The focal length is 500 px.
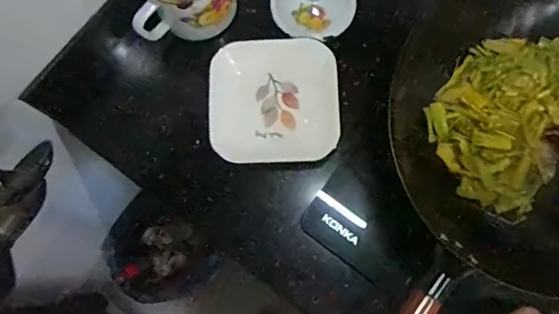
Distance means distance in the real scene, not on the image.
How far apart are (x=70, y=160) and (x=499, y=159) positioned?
65.2 cm

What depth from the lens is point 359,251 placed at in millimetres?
656

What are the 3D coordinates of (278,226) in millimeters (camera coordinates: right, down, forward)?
(0, 93, 675)

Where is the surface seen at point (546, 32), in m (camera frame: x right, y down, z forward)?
(0.325, -0.152, 0.591)

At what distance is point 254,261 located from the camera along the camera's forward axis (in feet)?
2.19

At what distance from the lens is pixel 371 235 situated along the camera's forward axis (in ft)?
2.16

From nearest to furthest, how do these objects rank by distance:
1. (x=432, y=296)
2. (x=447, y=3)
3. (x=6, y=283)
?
(x=432, y=296) < (x=6, y=283) < (x=447, y=3)

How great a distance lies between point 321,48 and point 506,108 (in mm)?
256

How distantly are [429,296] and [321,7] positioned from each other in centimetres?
42.1

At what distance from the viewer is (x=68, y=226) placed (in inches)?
35.24

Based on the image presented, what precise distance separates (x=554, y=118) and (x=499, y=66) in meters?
0.09

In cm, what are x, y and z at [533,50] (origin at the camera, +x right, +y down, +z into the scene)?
(30.5, -12.9, 58.5)

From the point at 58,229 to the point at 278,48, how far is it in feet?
1.66

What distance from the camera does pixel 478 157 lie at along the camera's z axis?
22.72 inches

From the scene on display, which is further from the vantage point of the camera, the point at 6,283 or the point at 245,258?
the point at 245,258

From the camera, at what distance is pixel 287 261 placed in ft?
2.19

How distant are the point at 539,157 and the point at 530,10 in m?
0.18

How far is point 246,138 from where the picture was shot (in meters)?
0.69

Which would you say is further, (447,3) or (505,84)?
(447,3)

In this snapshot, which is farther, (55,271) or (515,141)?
(55,271)

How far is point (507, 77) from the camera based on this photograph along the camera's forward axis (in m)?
0.57

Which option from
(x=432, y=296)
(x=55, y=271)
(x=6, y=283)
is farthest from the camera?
(x=55, y=271)

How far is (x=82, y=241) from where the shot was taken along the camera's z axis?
0.94 meters
